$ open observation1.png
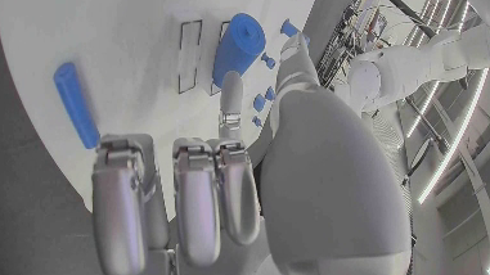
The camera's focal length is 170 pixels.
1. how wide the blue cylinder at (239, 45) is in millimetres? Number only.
31
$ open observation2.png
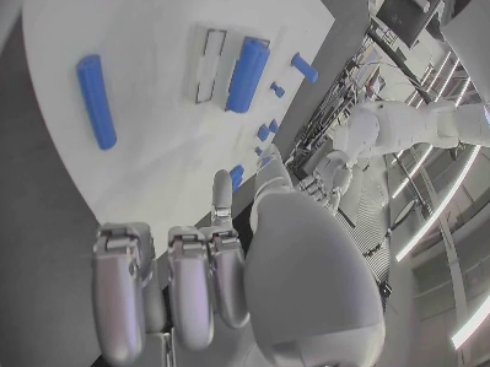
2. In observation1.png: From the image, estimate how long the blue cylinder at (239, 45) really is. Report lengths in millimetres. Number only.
57
